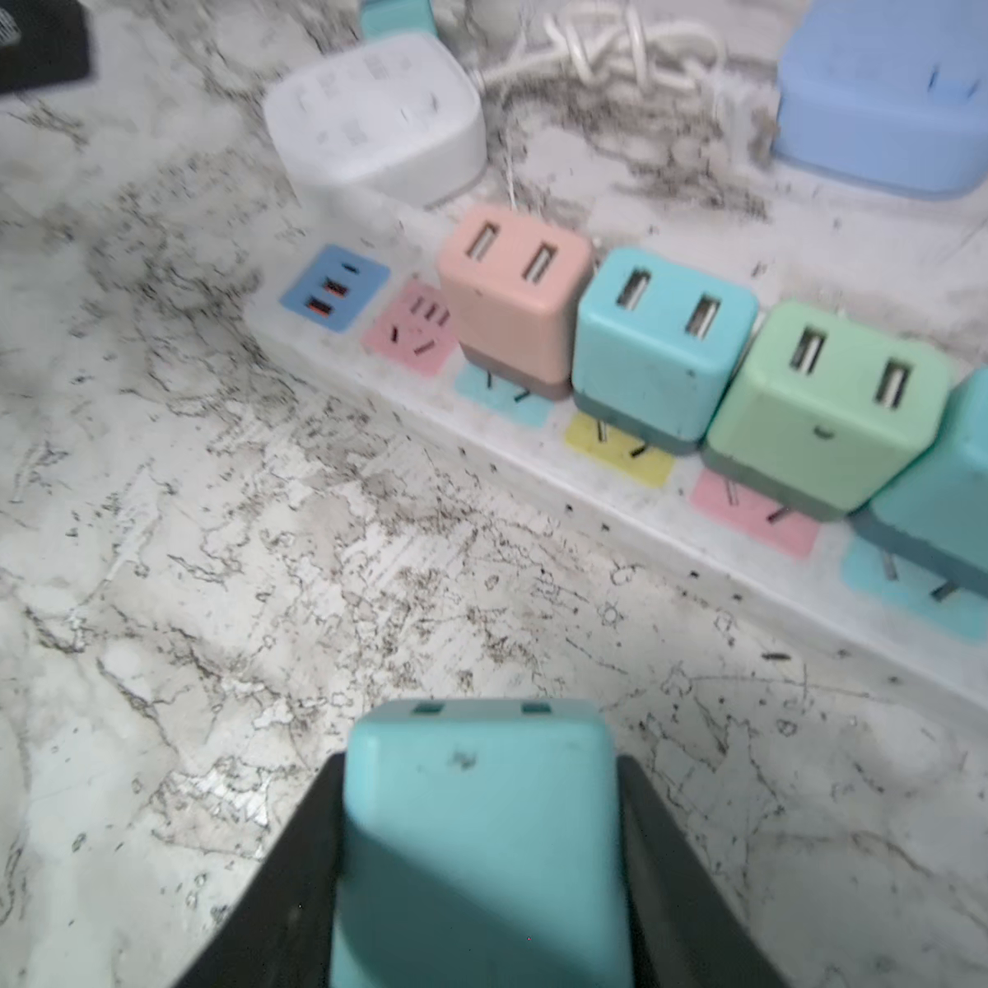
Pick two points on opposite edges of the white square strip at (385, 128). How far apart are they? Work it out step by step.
Real size ≈ 10.2 cm
Endpoints: (285, 170), (477, 90)
Apparent size = √((477 − 285)² + (170 − 90)²) = 208 px
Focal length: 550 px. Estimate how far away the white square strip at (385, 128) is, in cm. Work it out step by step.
Depth = focal length × real size ÷ apparent size = 550 × 10.2 ÷ 208 = 27.0 cm
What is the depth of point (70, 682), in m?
0.200
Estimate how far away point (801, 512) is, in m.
0.158
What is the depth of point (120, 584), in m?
0.215
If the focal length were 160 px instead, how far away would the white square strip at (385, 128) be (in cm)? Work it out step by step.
Depth = focal length × real size ÷ apparent size = 160 × 10.2 ÷ 208 = 7.8 cm
